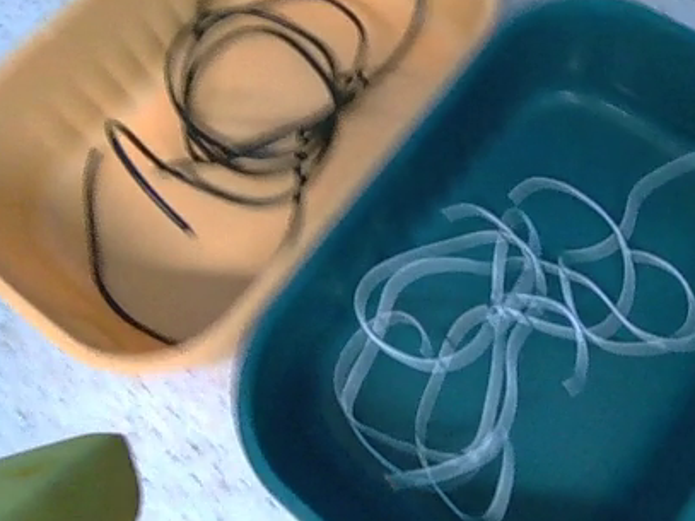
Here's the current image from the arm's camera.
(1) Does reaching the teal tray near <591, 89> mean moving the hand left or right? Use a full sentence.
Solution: With respect to the fingers, the teal tray near <591, 89> is located on the right.
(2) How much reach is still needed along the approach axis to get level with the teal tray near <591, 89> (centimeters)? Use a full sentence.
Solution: Along the tool axis, the teal tray near <591, 89> sits beyond the tool tip by 26.2 cm.
